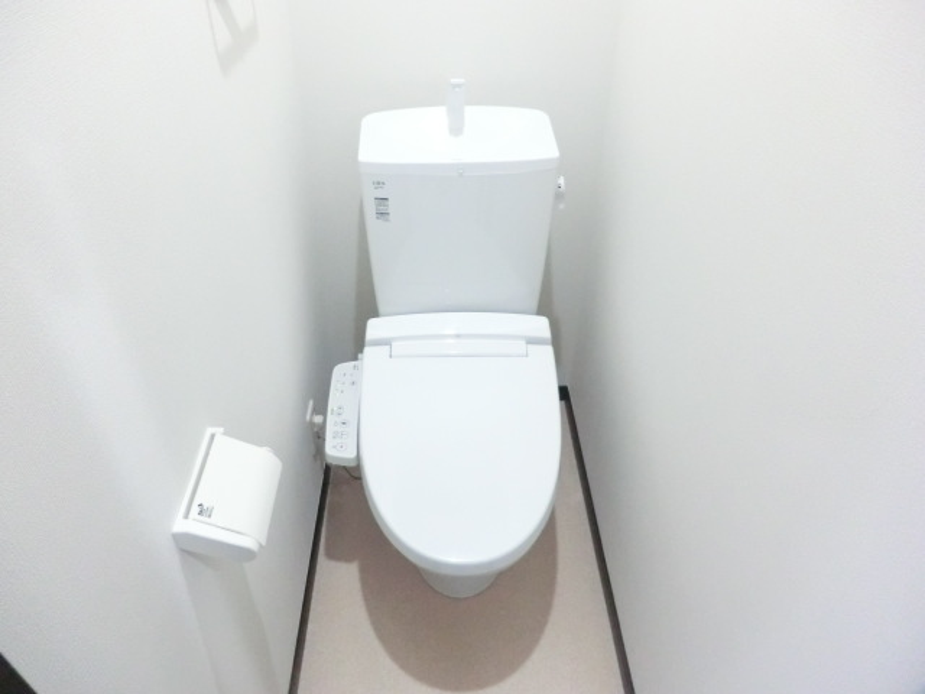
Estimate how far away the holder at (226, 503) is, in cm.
83.9
